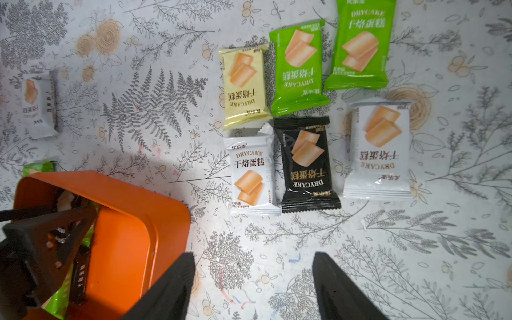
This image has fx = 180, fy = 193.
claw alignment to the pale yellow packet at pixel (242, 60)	1.3 cm to the left; 9.1 cm up
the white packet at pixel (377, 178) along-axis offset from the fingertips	7.4 cm
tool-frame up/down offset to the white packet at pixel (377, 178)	0.3 cm up
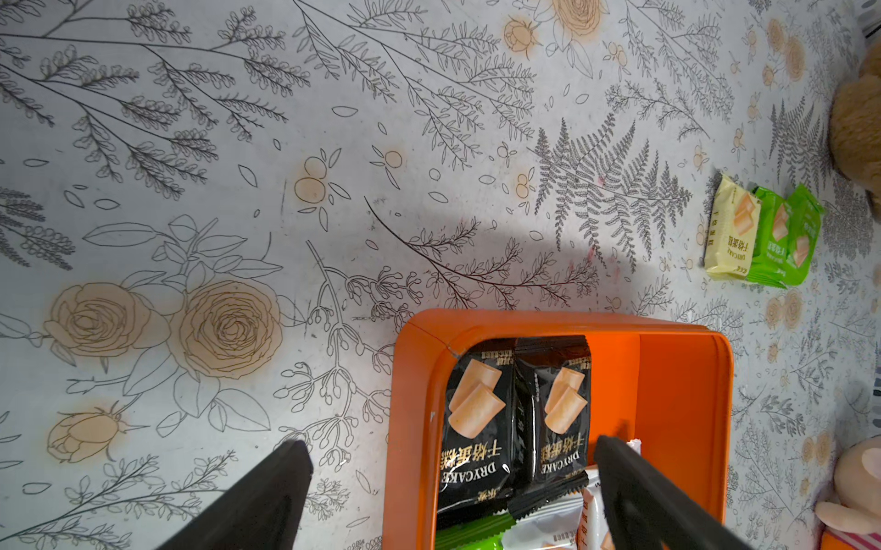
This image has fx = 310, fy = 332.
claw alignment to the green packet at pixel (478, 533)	1.6 cm to the right; 7.4 cm down
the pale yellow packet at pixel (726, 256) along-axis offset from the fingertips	16.7 cm
